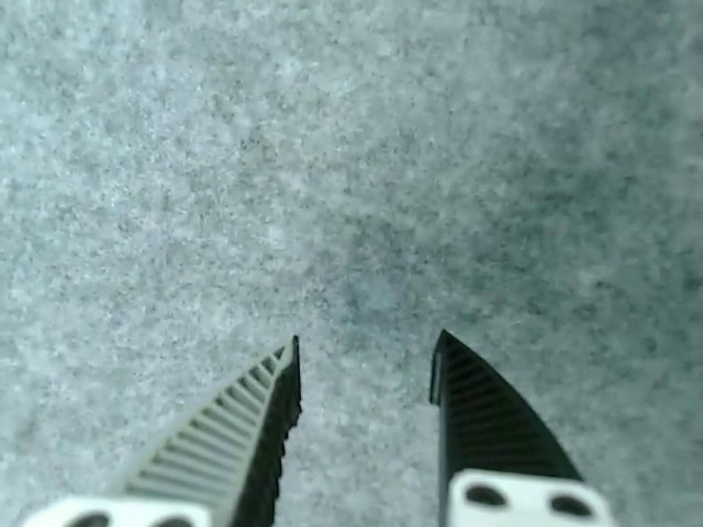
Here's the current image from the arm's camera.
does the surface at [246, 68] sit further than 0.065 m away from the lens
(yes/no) yes
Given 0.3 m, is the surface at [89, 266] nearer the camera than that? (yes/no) yes
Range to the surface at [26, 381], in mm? around 150 mm
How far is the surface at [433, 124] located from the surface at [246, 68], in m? around 0.049 m
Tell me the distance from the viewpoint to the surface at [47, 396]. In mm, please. around 149 mm
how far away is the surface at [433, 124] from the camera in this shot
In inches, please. around 4.8 in
